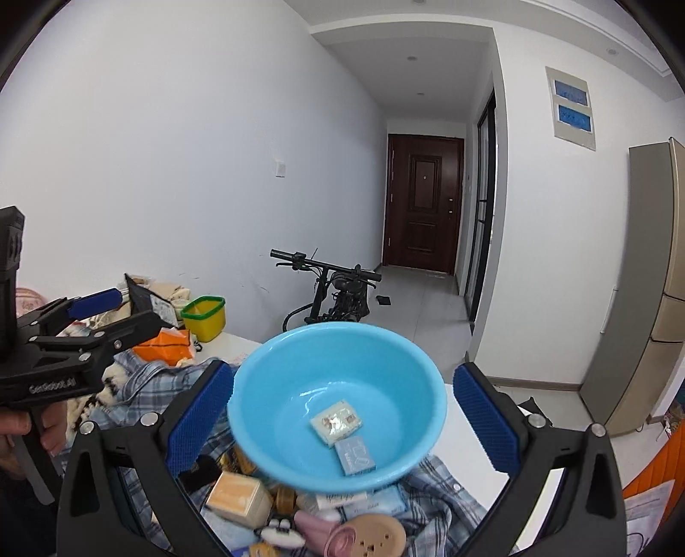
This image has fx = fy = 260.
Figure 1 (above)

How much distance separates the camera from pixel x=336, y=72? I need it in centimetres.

approximately 169cm

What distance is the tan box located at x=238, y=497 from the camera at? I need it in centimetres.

approximately 22cm

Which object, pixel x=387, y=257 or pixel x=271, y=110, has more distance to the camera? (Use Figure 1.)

pixel x=387, y=257

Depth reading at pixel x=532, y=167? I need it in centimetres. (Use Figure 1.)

approximately 107cm

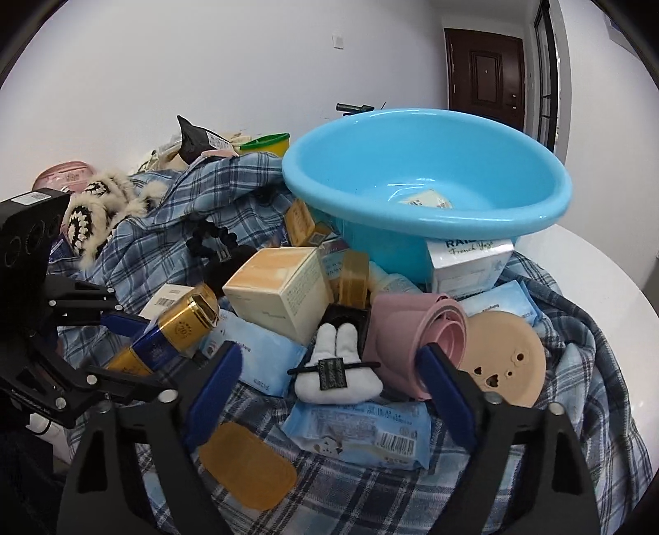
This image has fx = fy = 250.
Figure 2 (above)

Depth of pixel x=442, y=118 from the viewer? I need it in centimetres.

approximately 29cm

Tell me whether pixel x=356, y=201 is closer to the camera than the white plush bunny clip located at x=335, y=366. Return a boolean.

false

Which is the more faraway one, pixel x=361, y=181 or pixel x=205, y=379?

pixel x=361, y=181

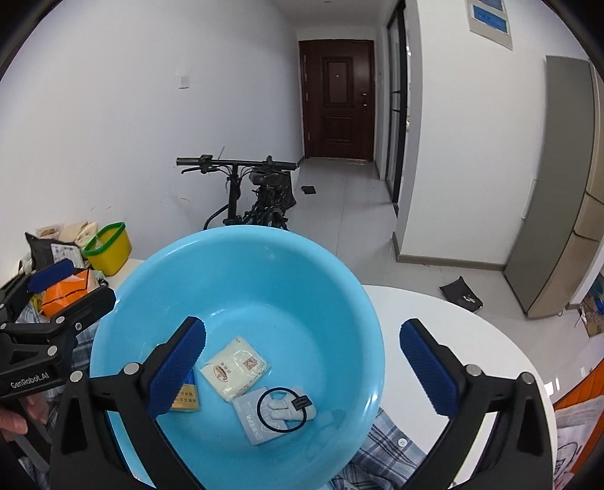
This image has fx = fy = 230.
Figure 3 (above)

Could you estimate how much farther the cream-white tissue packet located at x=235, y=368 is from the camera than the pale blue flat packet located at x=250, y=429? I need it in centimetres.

approximately 5cm

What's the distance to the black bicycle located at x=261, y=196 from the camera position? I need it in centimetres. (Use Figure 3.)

approximately 137cm

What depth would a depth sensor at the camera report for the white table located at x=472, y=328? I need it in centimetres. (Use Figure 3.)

approximately 31cm

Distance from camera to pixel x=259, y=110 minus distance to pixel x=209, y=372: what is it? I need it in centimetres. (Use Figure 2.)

approximately 74cm

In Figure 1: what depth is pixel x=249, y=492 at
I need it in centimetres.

approximately 23cm

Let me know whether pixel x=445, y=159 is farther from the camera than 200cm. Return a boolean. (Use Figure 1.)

true

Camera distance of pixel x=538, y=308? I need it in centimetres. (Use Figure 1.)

approximately 128cm

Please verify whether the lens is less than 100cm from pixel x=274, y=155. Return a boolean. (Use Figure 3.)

false

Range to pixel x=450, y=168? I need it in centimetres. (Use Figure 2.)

approximately 33cm

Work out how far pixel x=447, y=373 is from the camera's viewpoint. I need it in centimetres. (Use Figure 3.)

approximately 6cm

